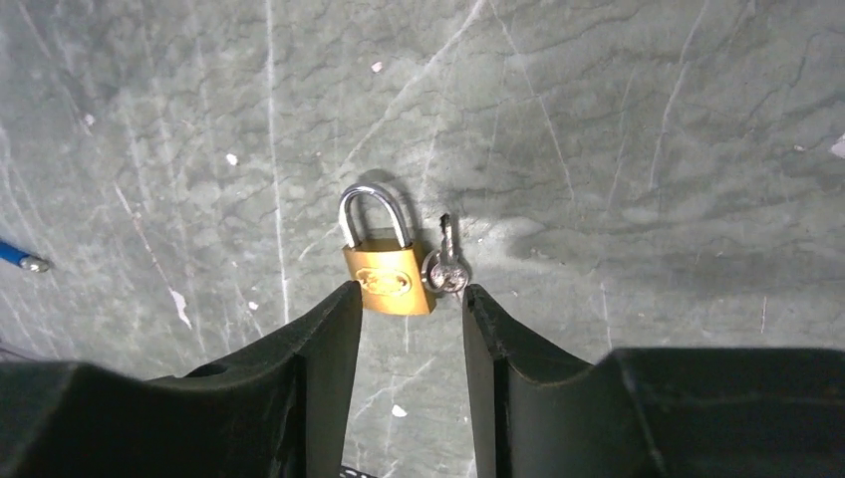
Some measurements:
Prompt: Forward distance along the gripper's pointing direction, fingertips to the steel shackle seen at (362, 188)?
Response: roughly 43mm

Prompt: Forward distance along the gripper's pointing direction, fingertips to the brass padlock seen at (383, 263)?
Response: roughly 24mm

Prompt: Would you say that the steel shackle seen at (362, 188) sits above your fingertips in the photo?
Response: yes

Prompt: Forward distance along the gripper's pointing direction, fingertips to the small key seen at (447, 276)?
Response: roughly 20mm

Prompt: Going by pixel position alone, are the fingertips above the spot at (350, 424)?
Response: yes

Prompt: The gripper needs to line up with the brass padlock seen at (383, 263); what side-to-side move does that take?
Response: 14mm left

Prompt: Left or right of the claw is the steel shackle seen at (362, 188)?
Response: left

